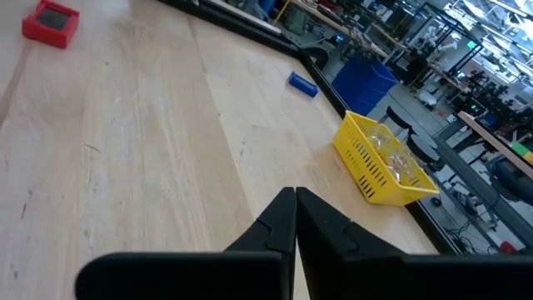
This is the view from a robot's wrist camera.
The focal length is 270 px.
Prompt: What are the camera-frame x, y, z coordinates of the red timer, in cm? The axes are x right, y down, z forward.
Response: [-22.0, -12.5, 26.9]

